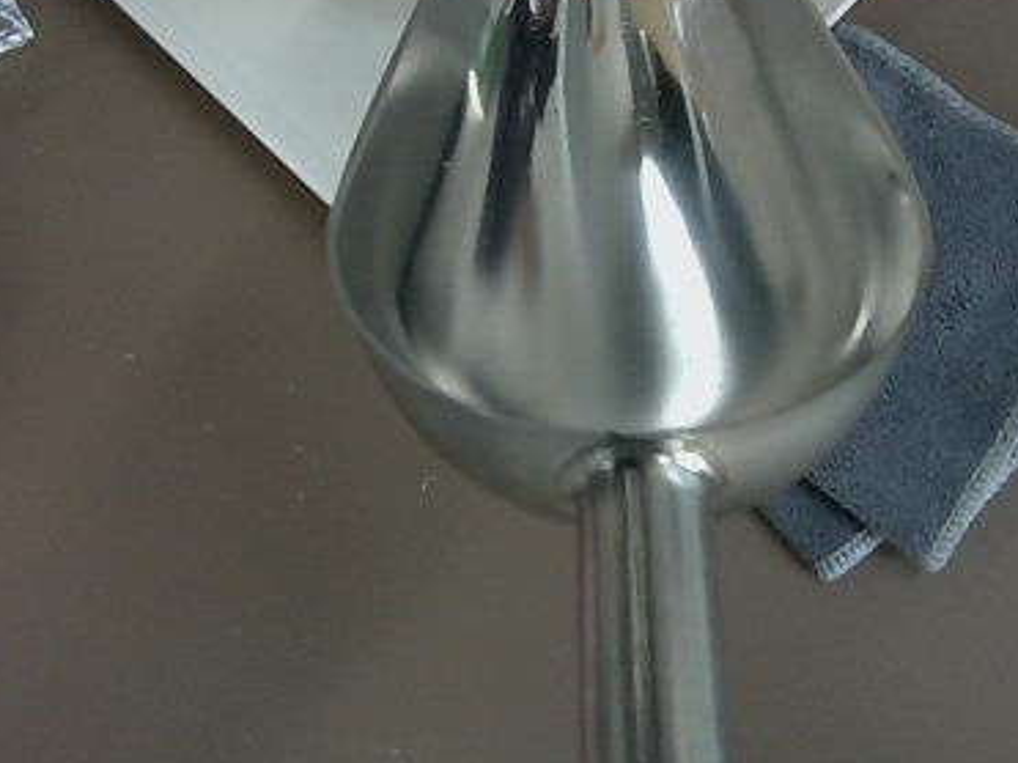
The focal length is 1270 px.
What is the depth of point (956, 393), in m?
0.363
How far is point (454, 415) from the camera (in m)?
0.159
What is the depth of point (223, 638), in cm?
37.7
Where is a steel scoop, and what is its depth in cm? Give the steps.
Position in the image: (632, 215)
Edge pixels: (453, 461), (930, 231)
Size in the image = sqrt((930 - 453)^2 + (461 - 231)^2) = 530 px
Actual size ≈ 6.9 cm
Depth = focal length * actual size / size in the image = 1270 * 6.9 / 530 = 16.5 cm
